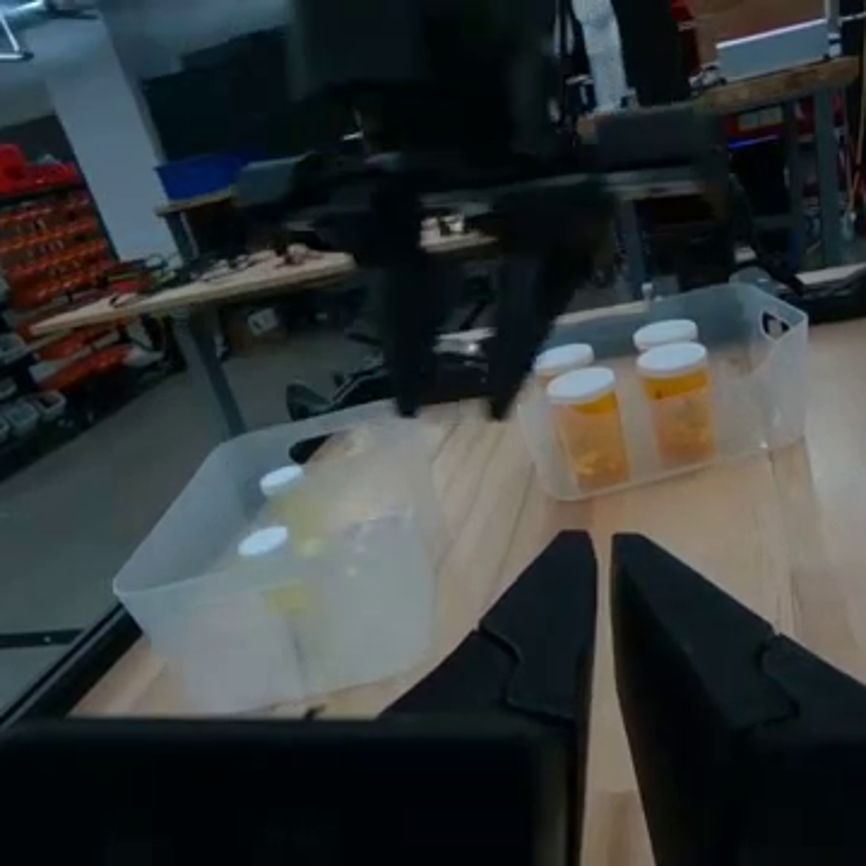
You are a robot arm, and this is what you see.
Input: From the camera's view, which side of the gripper, right or left, is opposite the side the bottle at x=672, y=364 is on?
Output: Left
Input: If an object at the centre and the white cap at x=588, y=383 were listed from right to left, would the white cap at x=588, y=383 be listed after or before the centre object?
Output: Before
